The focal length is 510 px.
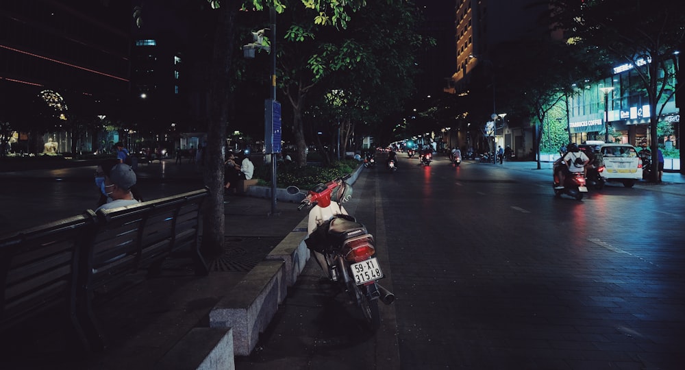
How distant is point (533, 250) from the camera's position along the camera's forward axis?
791 cm

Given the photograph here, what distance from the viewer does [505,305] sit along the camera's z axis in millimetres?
5160

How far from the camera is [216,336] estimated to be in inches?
115

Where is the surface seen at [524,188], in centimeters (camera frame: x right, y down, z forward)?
(718, 15, 2002)

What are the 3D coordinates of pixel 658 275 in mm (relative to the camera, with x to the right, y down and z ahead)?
(3931, 1120, 6301)

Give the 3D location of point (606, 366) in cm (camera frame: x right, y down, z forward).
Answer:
(191, 131, 367)

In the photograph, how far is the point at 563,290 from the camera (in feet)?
18.5

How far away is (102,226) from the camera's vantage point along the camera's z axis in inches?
149

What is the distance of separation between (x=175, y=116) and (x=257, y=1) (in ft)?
224

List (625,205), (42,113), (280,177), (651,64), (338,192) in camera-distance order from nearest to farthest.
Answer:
(338,192) → (625,205) → (280,177) → (651,64) → (42,113)

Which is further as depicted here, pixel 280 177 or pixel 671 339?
pixel 280 177

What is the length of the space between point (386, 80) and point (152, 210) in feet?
63.9

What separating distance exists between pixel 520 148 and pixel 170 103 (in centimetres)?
4856

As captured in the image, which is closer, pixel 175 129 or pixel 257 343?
pixel 257 343

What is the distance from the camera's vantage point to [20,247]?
2.85 metres

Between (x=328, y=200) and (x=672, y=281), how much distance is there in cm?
427

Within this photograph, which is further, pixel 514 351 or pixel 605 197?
pixel 605 197

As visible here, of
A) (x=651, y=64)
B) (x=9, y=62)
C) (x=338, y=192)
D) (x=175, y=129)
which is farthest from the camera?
(x=175, y=129)

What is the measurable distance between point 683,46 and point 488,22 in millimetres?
55875

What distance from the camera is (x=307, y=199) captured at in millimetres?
5094

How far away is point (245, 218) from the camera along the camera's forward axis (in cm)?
1129

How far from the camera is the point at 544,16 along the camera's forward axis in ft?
72.6

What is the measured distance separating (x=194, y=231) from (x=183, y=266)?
2.46 feet
